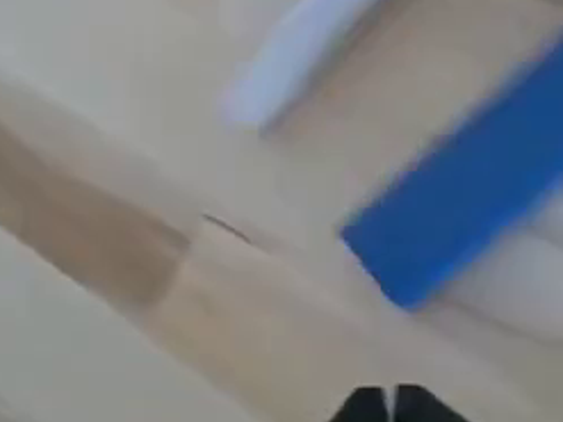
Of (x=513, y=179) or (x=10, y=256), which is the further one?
(x=10, y=256)

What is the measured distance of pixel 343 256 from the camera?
0.195 m

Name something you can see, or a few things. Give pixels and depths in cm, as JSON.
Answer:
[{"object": "blue bar", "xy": [500, 165], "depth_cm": 17.0}]

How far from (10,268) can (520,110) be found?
165 millimetres

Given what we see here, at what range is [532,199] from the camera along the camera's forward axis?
0.167 metres

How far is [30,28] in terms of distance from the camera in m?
0.257

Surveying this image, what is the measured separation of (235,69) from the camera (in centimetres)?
22.1

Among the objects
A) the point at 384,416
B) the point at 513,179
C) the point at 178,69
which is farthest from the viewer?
the point at 178,69

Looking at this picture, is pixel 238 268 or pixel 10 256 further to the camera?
pixel 10 256

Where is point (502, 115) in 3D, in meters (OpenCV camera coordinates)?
(0.052, -0.022, 0.172)

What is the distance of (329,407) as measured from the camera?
188mm

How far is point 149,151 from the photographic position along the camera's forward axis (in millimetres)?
228

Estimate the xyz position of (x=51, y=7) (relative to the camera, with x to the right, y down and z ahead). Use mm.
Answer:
(-76, -66, 255)

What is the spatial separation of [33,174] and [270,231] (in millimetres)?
88

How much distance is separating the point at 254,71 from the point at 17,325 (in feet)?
0.378

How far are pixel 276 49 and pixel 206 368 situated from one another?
3.47 inches

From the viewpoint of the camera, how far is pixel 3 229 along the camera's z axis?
246 mm

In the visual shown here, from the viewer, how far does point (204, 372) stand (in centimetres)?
20.5
